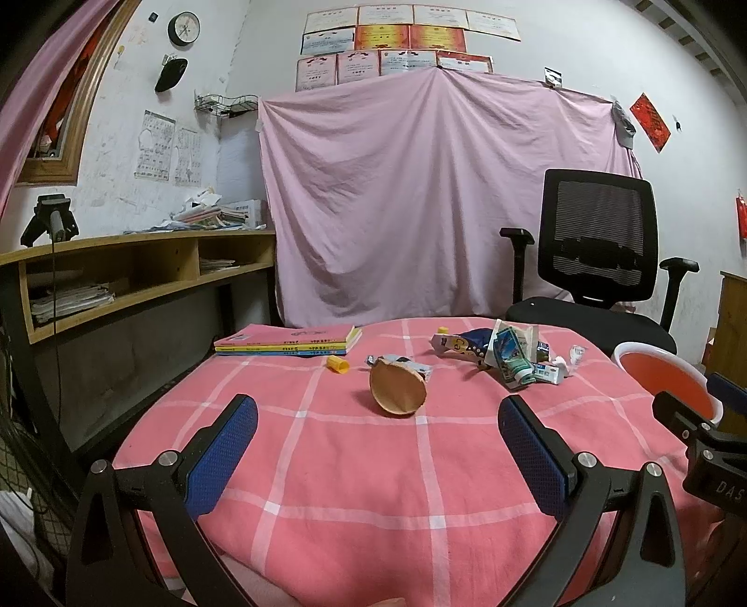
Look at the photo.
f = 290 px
The real-world width of the crushed brown paper cup is close to 2.0 inches.
In camera coordinates, the crushed brown paper cup has a depth of 9.3 inches.
The scene depth at the wooden shelf desk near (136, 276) is 26.7 inches.
The camera is separated from the yellow cap by 12.5 inches.
